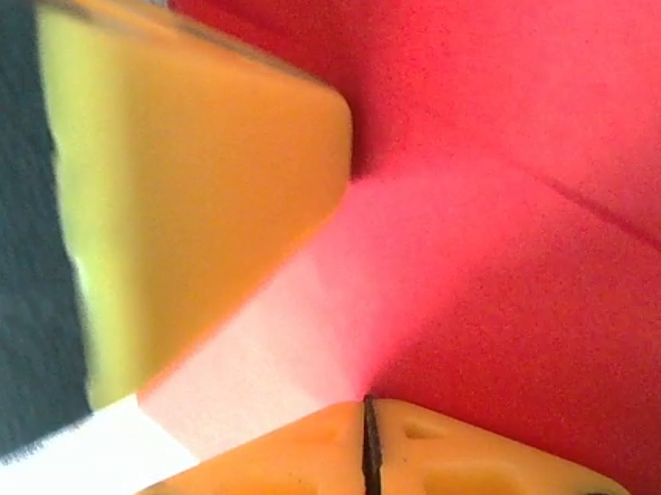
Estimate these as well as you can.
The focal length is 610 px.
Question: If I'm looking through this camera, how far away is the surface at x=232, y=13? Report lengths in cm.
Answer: 8.2 centimeters.

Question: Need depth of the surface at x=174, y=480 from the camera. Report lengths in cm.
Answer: 7.0 centimeters.

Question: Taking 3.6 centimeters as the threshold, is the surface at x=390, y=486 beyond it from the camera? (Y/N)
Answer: Y.

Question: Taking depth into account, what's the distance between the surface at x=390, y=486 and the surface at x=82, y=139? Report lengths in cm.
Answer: 4.7 centimeters.

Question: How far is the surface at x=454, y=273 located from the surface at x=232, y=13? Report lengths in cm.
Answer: 4.7 centimeters.

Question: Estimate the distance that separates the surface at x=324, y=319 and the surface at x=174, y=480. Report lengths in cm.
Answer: 3.2 centimeters.

